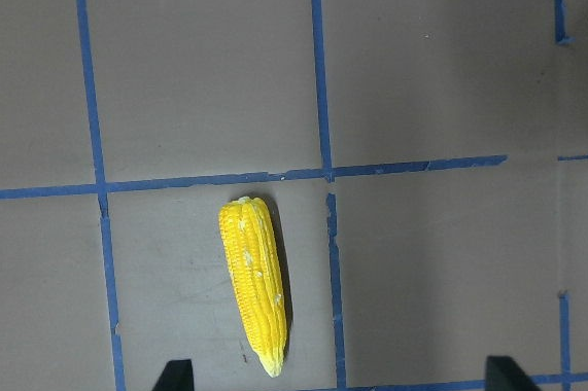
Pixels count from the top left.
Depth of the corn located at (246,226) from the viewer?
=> 459mm.
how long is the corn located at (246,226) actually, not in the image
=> 185mm.
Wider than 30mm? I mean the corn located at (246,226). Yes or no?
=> Yes.
